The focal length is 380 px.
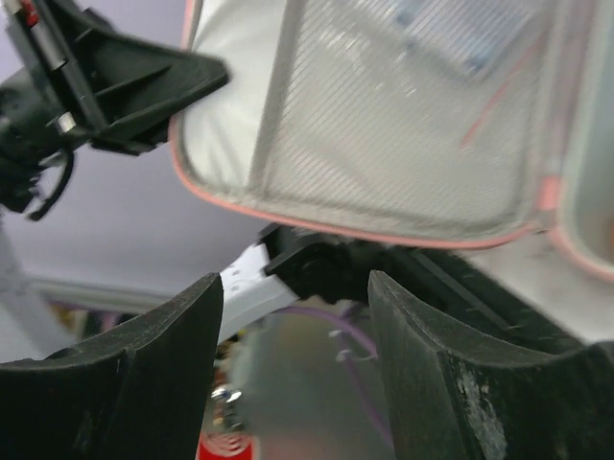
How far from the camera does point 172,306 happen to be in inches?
4.23

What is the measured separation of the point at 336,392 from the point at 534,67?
39.8cm

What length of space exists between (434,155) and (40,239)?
642 mm

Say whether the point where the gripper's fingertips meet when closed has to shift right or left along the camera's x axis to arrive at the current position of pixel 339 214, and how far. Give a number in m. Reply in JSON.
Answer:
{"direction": "right", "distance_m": 0.022}

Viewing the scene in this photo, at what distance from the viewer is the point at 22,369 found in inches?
1.97

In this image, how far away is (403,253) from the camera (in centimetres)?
41.8

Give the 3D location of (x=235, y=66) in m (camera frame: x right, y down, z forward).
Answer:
(-0.043, -0.096, 0.216)

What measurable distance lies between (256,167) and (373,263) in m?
0.236

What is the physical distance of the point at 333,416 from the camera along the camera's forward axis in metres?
0.458

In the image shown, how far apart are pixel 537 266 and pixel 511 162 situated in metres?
0.112

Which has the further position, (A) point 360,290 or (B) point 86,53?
(A) point 360,290

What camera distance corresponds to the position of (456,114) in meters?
0.210

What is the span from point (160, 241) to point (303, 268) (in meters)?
0.389

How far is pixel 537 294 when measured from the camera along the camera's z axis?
277mm

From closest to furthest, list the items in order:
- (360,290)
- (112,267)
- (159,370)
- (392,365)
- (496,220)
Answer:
(159,370) → (392,365) → (496,220) → (360,290) → (112,267)

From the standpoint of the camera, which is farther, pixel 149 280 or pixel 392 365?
pixel 149 280

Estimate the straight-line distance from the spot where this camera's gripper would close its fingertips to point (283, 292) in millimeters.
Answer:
237

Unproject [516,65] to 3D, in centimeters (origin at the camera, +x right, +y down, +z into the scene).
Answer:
(11.7, -9.4, 21.1)

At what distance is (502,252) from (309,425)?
344 mm

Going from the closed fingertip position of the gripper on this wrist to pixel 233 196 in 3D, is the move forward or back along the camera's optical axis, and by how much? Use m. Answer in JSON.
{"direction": "forward", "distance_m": 0.069}

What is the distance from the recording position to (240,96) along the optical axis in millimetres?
216

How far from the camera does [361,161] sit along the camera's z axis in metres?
0.208

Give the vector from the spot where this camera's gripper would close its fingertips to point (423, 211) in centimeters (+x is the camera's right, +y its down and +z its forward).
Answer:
(6.9, -3.1, 5.8)

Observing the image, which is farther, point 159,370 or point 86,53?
point 86,53

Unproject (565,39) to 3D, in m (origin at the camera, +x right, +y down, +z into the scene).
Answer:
(0.143, -0.108, 0.208)

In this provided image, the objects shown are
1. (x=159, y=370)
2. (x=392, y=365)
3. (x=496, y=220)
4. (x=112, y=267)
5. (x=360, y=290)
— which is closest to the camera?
(x=159, y=370)

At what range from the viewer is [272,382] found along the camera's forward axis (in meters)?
0.613
